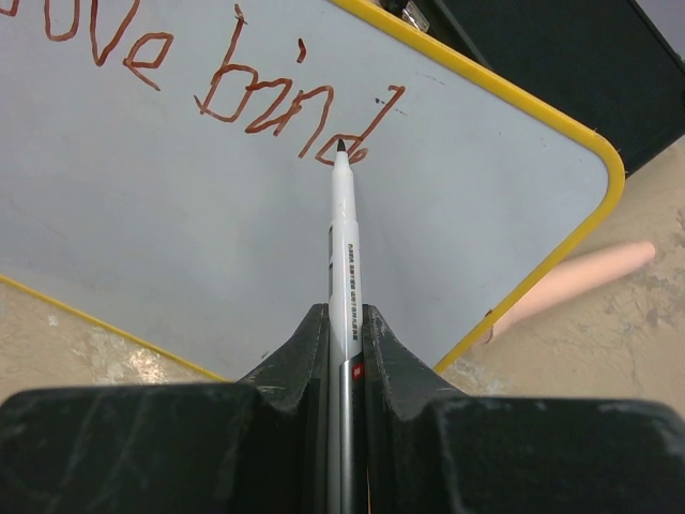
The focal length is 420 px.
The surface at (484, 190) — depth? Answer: 186 millimetres.
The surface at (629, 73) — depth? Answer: 397 millimetres.
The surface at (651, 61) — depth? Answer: 405 millimetres.
